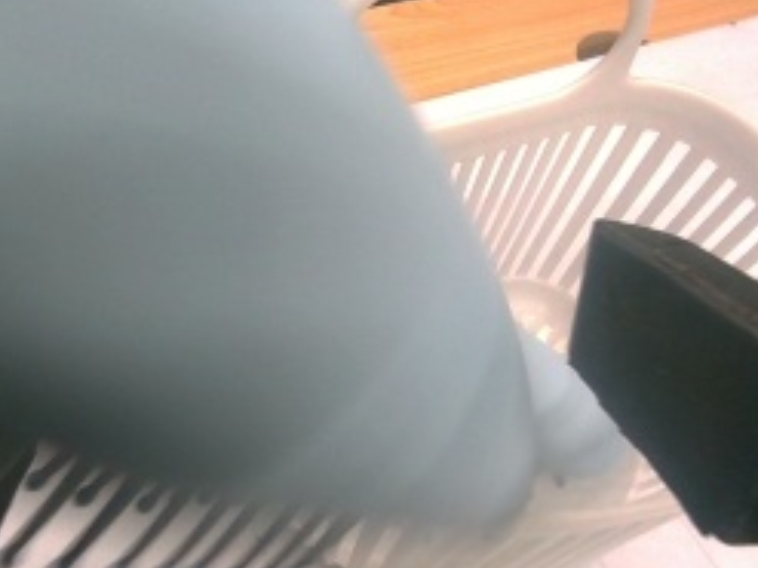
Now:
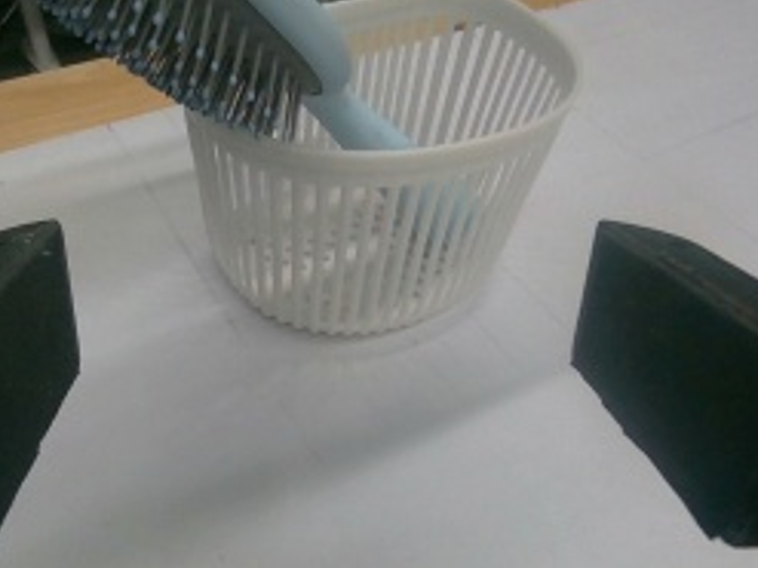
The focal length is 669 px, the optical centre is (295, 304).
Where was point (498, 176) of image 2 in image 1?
hidden
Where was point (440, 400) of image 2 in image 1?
out of view
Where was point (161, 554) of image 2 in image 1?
out of view
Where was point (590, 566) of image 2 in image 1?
out of view
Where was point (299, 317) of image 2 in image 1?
out of view
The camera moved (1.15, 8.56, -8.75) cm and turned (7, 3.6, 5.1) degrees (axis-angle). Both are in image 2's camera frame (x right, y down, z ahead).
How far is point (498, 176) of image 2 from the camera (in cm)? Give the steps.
Match in image 1: hidden, so can't triangulate
Depth ≈ 21.8 cm
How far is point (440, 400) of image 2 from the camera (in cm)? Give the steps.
Match in image 1: out of view, so can't triangulate
Depth ≈ 25.0 cm
